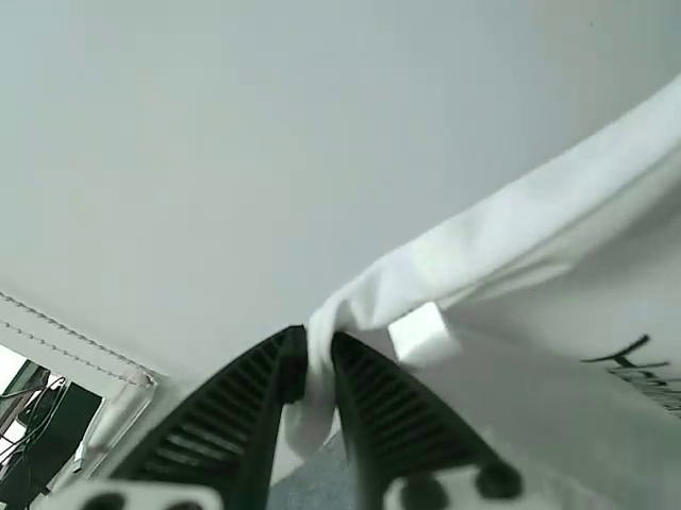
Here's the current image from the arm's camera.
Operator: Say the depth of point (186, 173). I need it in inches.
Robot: Somewhere near 20.9 inches.
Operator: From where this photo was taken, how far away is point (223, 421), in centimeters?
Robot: Around 9.3 centimeters.
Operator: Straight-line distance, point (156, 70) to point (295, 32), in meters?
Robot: 0.145 meters
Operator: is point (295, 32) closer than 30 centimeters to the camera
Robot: no
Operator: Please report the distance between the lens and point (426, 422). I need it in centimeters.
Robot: It's about 9.2 centimeters away.
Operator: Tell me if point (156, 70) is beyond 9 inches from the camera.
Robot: yes
